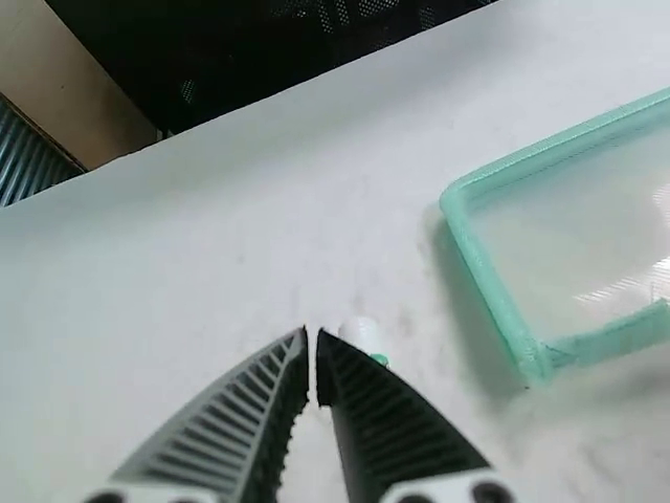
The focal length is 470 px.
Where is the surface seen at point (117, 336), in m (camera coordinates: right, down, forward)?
(-0.139, 0.053, 0.302)

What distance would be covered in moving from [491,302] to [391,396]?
0.465 feet

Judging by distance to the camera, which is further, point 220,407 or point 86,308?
point 86,308

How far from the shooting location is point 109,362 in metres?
0.29

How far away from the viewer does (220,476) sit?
3.28 inches

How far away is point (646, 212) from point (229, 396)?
0.23m

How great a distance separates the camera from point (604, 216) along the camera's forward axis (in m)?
0.25

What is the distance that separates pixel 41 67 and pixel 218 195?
0.82 m

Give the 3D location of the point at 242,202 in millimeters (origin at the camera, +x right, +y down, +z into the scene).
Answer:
(-70, -37, 349)

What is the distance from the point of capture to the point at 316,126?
1.257 feet

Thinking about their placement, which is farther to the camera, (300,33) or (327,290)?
(300,33)

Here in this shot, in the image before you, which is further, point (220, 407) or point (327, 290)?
point (327, 290)

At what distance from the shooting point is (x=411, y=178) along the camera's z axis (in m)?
0.31

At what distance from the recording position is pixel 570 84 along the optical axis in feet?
1.06

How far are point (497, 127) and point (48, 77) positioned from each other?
0.97 m

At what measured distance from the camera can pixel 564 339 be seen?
0.21 meters

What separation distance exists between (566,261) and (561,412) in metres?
0.08

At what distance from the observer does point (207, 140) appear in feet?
1.37

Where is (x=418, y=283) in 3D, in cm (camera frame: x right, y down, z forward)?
(4.5, 1.6, 25.8)

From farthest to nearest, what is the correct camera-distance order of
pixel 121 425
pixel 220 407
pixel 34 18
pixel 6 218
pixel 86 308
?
1. pixel 34 18
2. pixel 6 218
3. pixel 86 308
4. pixel 121 425
5. pixel 220 407

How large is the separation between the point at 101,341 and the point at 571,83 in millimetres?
357

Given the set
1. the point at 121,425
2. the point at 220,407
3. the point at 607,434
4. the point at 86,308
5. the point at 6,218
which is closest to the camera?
the point at 220,407

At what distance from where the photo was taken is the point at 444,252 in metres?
0.27
